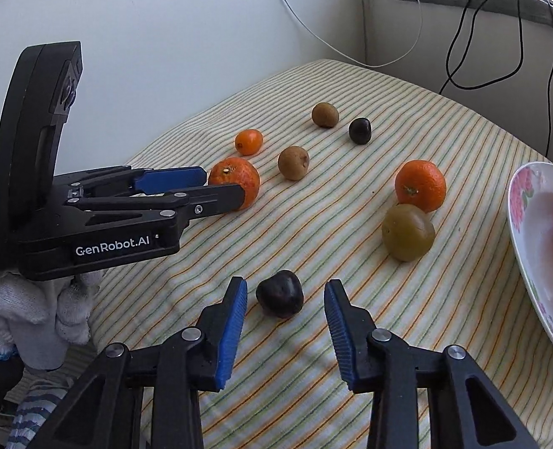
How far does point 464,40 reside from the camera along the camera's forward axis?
0.794 feet

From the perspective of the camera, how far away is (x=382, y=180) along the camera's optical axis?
0.188 metres

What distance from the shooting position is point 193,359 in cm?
7.0

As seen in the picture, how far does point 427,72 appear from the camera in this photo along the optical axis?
0.342 meters

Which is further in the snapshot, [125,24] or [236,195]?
[125,24]

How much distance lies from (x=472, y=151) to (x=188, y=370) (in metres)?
0.271

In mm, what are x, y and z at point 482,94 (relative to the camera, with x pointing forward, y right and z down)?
(281, 337, -212)

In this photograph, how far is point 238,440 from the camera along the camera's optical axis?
0.320ft

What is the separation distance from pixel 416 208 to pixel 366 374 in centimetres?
10.7

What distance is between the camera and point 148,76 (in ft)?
0.807

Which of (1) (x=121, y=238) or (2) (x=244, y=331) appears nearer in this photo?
(1) (x=121, y=238)

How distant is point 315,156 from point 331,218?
0.070 meters

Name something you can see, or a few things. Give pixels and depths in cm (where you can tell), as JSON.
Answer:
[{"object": "orange", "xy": [234, 180]}, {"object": "dark plum", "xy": [280, 293], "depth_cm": 12.9}, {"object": "white plate", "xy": [534, 249]}]

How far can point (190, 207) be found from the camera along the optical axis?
133 mm

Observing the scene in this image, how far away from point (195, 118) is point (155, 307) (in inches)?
10.02

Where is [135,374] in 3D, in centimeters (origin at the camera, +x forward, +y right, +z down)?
(6.2, -4.4, 4.7)

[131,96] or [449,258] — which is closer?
[449,258]

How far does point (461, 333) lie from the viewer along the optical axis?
0.108 metres
